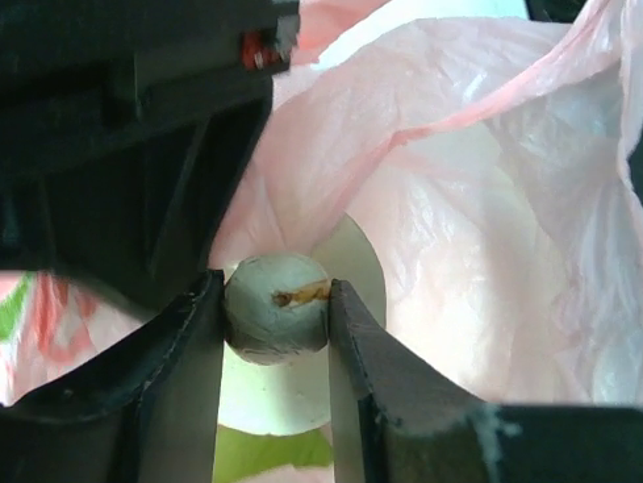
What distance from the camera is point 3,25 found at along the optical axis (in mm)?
61

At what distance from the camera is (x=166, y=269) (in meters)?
0.136

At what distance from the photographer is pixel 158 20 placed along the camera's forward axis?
81 millimetres

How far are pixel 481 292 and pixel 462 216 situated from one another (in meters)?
0.029

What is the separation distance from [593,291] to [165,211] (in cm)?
14.8

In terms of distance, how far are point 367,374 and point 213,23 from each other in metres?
0.062

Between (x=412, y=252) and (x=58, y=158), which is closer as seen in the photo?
(x=58, y=158)

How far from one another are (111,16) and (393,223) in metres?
0.154

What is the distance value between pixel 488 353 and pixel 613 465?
0.185m

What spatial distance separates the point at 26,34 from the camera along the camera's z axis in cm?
6.3

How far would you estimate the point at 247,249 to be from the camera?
161 millimetres

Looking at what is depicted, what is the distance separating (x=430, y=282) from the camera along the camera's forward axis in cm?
21.3

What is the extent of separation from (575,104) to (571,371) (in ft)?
0.300

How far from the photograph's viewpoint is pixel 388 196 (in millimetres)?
216

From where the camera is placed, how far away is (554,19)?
33.2 cm

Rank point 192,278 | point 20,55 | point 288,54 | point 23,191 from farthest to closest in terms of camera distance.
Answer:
point 192,278 → point 288,54 → point 23,191 → point 20,55

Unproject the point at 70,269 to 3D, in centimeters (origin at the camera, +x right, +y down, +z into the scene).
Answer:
(-4.6, 0.5, 10.2)

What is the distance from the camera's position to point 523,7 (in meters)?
0.339

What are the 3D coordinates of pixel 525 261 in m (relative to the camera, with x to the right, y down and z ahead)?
(0.073, 0.007, 0.207)

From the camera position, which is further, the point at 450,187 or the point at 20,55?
the point at 450,187

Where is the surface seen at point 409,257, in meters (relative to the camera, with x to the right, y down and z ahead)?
(0.033, 0.006, 0.214)

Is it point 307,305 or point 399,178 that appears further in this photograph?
point 399,178

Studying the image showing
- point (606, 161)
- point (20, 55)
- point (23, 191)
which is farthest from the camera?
point (606, 161)
